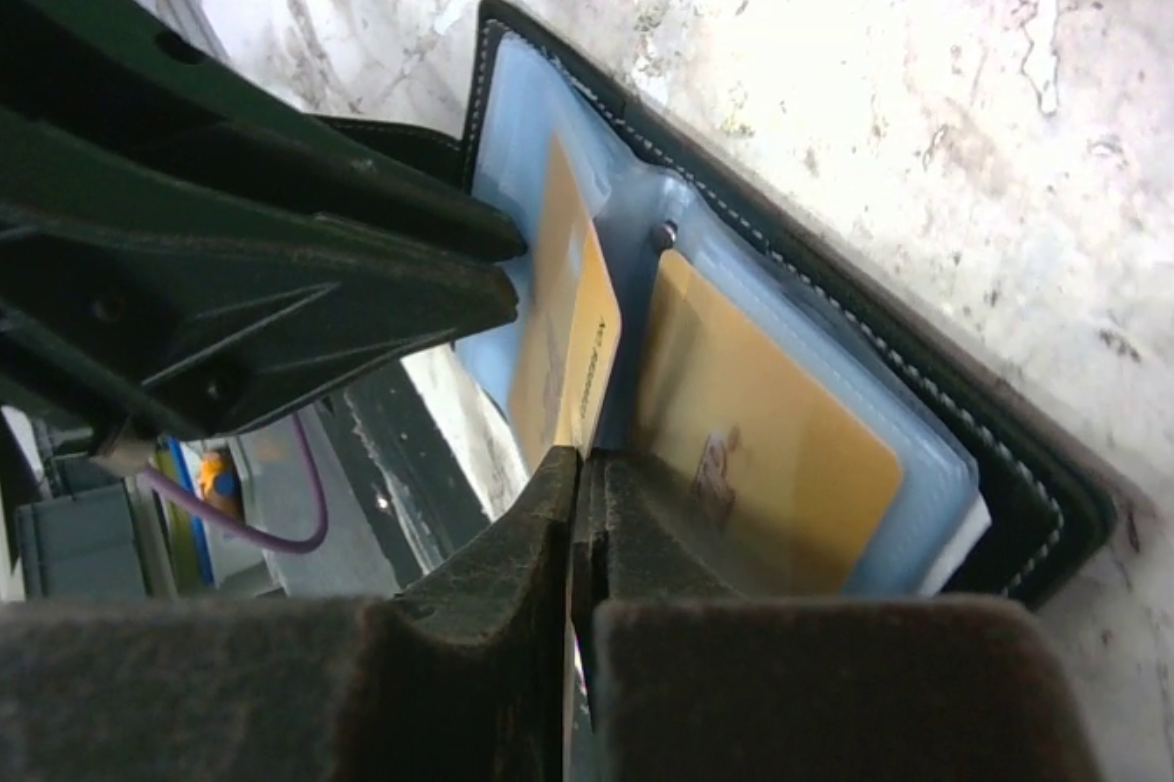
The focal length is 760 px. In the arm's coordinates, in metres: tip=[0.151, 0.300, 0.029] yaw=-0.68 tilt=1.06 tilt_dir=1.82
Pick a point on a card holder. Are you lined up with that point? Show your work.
Card holder: at (1050, 489)
Where the gripper would land, going straight down: (658, 440)
Offset right in the picture ≈ 0.079 m
Offset up in the picture ≈ 0.024 m (measured parallel to the ground, though from here the point appears below the landing spot)
Picture right, in the arm's axes = (cos(yaw), sin(yaw)) = (cos(-0.68), sin(-0.68)) = (0.778, -0.629)
Picture up, in the arm's axes = (-sin(yaw), cos(yaw)) = (0.629, 0.778)
Move = offset right * picture right + offset up * picture up = 0.079 * (0.778, -0.629) + 0.024 * (0.629, 0.778) = (0.077, -0.031) m
New position = tip + move = (0.151, 0.300) + (0.077, -0.031) = (0.228, 0.269) m
Distance to move = sqrt(0.077^2 + (-0.031)^2) = 0.083 m
Lined up (within 0.02 m)? 0.083 >= 0.02, so no
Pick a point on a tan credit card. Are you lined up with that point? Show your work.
Tan credit card: at (748, 428)
Where the gripper would land, going straight down: (658, 440)
Offset right in the picture ≈ 0.038 m
Offset up in the picture ≈ 0.019 m
Picture right, in the arm's axes = (cos(yaw), sin(yaw)) = (cos(-0.68), sin(-0.68)) = (0.778, -0.629)
Picture up, in the arm's axes = (-sin(yaw), cos(yaw)) = (0.629, 0.778)
Move = offset right * picture right + offset up * picture up = 0.038 * (0.778, -0.629) + 0.019 * (0.629, 0.778) = (0.042, -0.009) m
New position = tip + move = (0.151, 0.300) + (0.042, -0.009) = (0.193, 0.291) m
Distance to move = sqrt(0.042^2 + (-0.009)^2) = 0.043 m
Lined up (within 0.02 m)? 0.043 >= 0.02, so no
